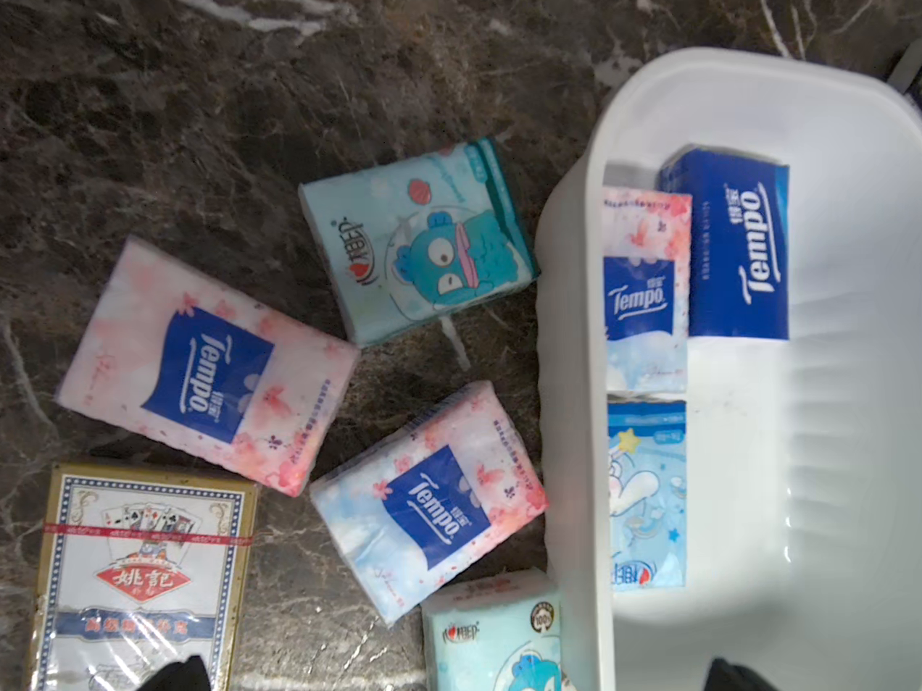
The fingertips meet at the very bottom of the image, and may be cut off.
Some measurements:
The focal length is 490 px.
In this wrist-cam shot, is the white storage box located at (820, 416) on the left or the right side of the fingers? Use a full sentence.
To reach the white storage box located at (820, 416), the hand has to go right.
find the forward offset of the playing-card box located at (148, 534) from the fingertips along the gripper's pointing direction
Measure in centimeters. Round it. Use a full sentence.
Ignoring sideways offset, the playing-card box located at (148, 534) is ahead of the fingertips along the gripper's pointing direction by 6 centimeters.
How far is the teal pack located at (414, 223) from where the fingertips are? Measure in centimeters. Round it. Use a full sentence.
The separation between the fingertips and the teal pack located at (414, 223) measures 13 centimeters.
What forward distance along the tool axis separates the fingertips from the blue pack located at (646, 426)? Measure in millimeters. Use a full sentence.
Along the gripper's pointing direction, the blue pack located at (646, 426) lies ahead of the fingertips by 107 millimeters.
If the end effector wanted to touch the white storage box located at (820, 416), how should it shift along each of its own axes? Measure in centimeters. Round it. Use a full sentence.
In the tool frame, the offset from the fingertips to the white storage box located at (820, 416) is 17 centimeters to the right, 2 centimeters down and 15 centimeters forward.
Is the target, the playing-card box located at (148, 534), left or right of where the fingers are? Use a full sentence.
From the hand's current position, the playing-card box located at (148, 534) is to the left.
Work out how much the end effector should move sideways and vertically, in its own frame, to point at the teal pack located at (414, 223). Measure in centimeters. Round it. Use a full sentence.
To line the gripper up with the teal pack located at (414, 223) in its own frame, it should move 2 centimeters to the left and 7 centimeters up.
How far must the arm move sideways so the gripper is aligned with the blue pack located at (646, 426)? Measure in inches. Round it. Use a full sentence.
Taken left-right from the claw, the blue pack located at (646, 426) is located 3 inches to the right.
